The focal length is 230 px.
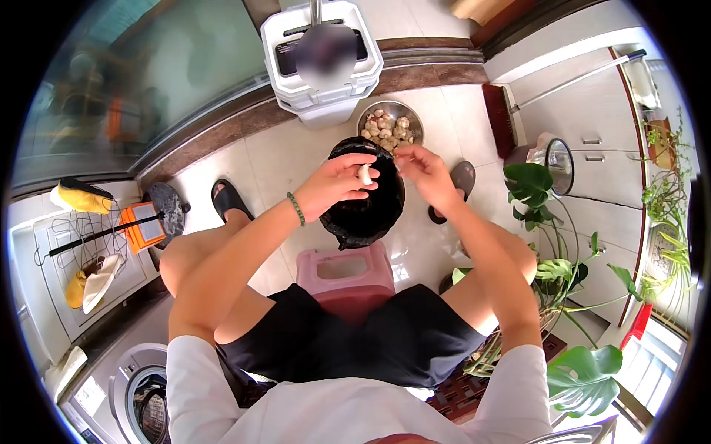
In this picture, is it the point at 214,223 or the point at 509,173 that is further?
the point at 214,223

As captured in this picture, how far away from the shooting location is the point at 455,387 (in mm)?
642

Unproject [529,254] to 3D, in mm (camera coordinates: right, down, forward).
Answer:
(343, 47, 359)

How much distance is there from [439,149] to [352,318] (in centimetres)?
69.4

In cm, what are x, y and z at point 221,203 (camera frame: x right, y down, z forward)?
(-49.4, -9.6, 71.1)

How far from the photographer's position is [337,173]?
1.134 feet

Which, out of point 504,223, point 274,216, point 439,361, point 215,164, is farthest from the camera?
point 504,223

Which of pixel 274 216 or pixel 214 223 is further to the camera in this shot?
pixel 214 223

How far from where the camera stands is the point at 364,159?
0.366m

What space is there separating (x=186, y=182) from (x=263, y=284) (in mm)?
539

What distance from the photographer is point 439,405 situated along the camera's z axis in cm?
59.0

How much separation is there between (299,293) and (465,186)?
682 mm

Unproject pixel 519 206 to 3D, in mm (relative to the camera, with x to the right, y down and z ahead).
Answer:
(779, -118, 895)

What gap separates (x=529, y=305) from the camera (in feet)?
0.914

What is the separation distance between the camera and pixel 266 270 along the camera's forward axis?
2.659 feet

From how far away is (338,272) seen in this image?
0.660 m

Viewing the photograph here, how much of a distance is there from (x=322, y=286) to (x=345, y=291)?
69mm

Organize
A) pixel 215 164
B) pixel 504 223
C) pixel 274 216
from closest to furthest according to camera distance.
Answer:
pixel 274 216 < pixel 215 164 < pixel 504 223

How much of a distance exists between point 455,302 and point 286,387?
34.8 cm

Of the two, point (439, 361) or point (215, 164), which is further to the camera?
point (215, 164)

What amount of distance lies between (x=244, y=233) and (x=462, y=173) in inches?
30.33

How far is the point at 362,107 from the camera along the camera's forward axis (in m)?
0.762

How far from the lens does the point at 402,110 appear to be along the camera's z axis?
0.761m
